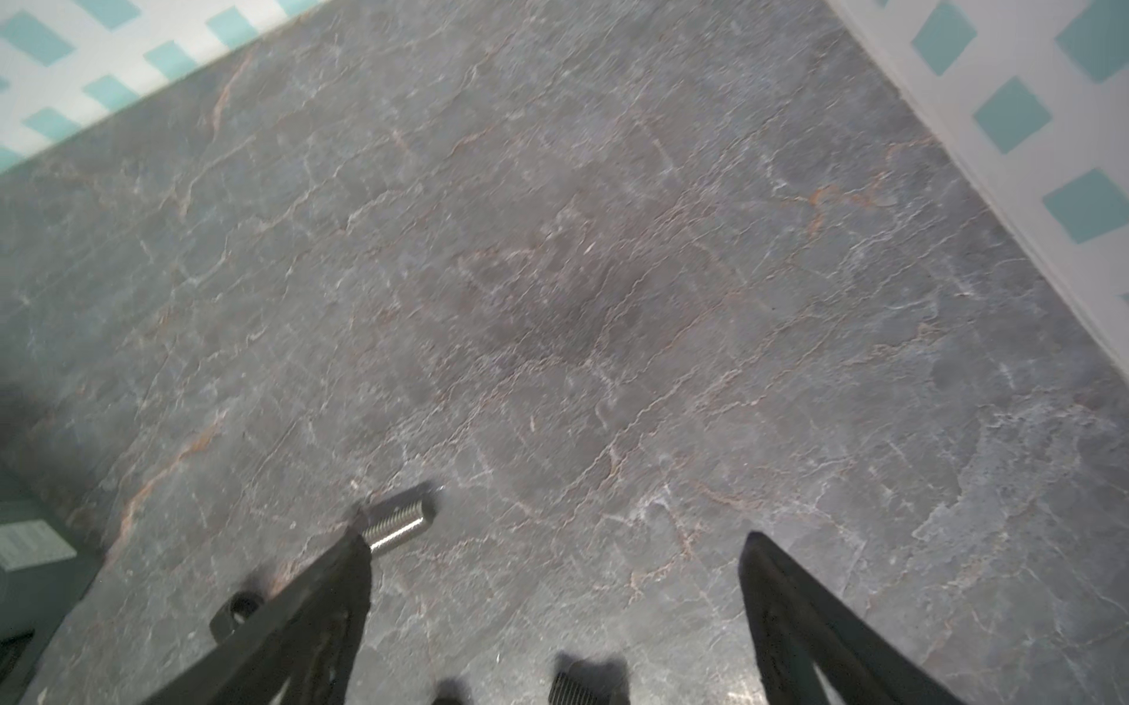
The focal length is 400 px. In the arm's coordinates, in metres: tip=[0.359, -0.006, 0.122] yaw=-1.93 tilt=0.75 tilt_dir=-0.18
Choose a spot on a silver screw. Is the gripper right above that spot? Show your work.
Silver screw: at (409, 520)
Spot straight below the gripper: (587, 503)
Gap right in the image ≈ -0.090 m
Gap up in the image ≈ -0.007 m
Image right, in the arm's axes = (cos(yaw), sin(yaw)) = (cos(-1.93), sin(-1.93)) = (-0.352, -0.936)
Image up, in the arm's axes = (-sin(yaw), cos(yaw)) = (0.936, -0.352)
Move = gap right * image right + gap up * image up = -0.090 * (-0.352, -0.936) + (-0.007) * (0.936, -0.352) = (0.025, 0.087) m
Goal = tip + move = (0.359, -0.006) + (0.025, 0.087) = (0.384, 0.081) m
Distance to move = sqrt(0.025^2 + 0.087^2) = 0.091 m
Lined up (within 0.02 m)? 0.091 >= 0.02, so no
